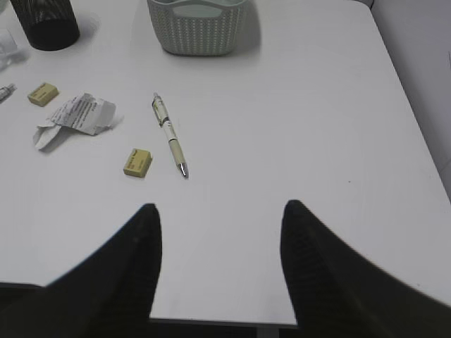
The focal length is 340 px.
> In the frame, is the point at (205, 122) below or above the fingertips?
Above
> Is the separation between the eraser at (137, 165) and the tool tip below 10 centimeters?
No
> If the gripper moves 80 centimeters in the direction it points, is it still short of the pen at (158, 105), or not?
No
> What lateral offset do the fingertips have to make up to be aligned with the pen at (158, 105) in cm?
8.0 to the left
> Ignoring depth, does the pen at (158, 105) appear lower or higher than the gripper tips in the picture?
Higher
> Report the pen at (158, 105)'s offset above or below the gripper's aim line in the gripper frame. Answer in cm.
5.7 down
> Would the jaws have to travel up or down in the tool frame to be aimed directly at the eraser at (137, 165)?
down
